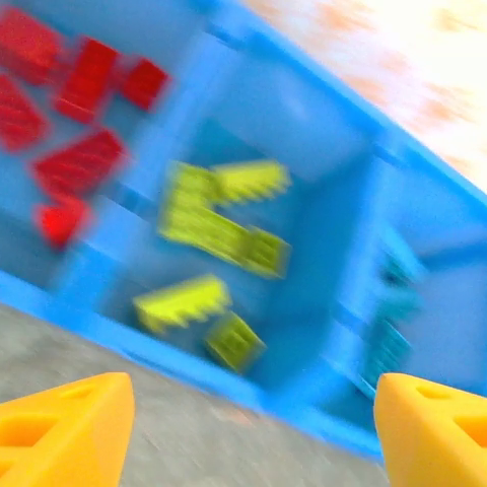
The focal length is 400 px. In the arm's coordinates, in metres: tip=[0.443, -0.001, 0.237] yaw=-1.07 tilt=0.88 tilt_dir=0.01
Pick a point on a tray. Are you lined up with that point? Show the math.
Tray: pixel (274, 112)
Spot straight below the gripper: (100, 375)
Gap right in the image ≈ 0.109 m
Gap up in the image ≈ 0.213 m
Image right, in the arm's axes = (cos(yaw), sin(yaw)) = (cos(-1.07), sin(-1.07)) = (0.480, -0.877)
Image up, in the arm's axes = (-sin(yaw), cos(yaw)) = (0.877, 0.480)
Move = gap right × image right + gap up × image up = 0.109 × (0.480, -0.877) + 0.213 × (0.877, 0.480) = (0.239, 0.007) m
Target = tip + move = (0.443, -0.001) + (0.239, 0.007) = (0.682, 0.006) m
Distance to move = √(0.239² + 0.007²) = 0.239 m
Lined up (within 0.02 m)? 0.239 ≥ 0.02, so no
